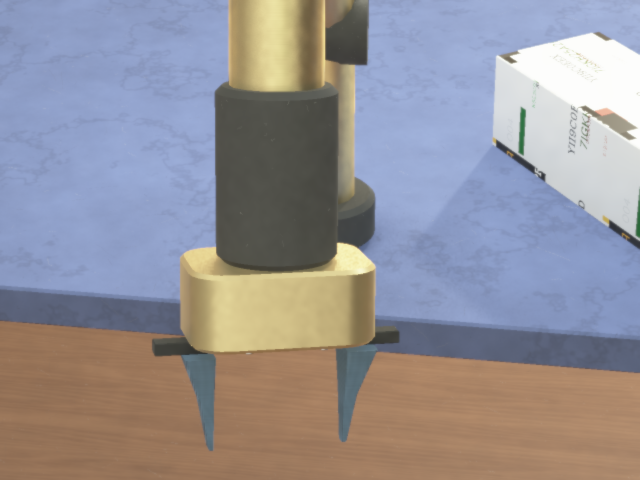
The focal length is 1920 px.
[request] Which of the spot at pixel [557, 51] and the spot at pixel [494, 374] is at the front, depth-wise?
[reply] The spot at pixel [557, 51]
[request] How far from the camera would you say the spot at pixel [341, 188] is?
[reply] 139 centimetres
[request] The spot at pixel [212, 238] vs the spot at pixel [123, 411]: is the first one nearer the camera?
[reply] Yes
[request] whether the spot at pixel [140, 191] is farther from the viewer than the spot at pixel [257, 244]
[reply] Yes
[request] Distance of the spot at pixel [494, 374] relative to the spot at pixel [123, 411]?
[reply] 49 centimetres
